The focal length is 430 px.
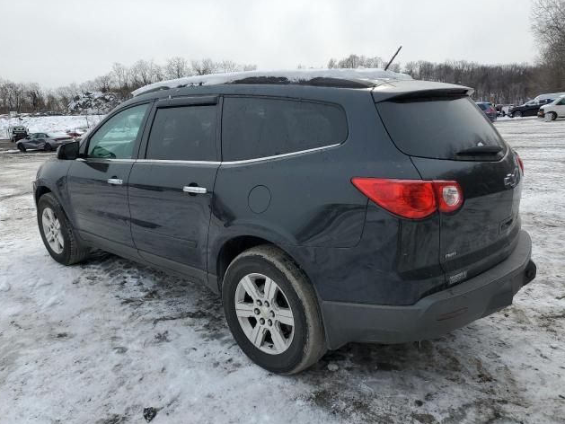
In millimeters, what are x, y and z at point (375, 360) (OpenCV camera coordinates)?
(596, 958, 2793)

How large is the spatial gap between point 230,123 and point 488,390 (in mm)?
2257

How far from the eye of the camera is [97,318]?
11.3 ft

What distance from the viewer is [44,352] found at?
9.79ft

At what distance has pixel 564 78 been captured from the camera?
186 ft

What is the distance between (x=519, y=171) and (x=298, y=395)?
6.51 feet

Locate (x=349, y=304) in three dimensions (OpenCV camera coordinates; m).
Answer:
(0.35, 0.49, 2.28)

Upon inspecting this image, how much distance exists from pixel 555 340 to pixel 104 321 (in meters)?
3.28

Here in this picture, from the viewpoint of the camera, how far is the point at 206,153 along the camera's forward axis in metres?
3.02

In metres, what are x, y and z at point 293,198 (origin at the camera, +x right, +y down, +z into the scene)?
(0.06, -0.08, 2.39)

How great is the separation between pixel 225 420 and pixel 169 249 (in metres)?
1.41

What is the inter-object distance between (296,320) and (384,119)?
120 centimetres

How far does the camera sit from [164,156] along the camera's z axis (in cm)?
333

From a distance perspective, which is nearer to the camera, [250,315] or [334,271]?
[334,271]

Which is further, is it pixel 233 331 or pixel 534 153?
pixel 534 153

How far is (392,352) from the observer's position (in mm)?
2872

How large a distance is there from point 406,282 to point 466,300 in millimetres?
374

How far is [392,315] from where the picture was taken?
7.16ft

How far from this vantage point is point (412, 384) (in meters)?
2.54

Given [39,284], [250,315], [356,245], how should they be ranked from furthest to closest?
1. [39,284]
2. [250,315]
3. [356,245]

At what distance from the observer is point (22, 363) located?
2866 mm

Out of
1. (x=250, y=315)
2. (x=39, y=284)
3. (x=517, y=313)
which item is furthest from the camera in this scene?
(x=39, y=284)

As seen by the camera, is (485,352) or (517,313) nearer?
(485,352)
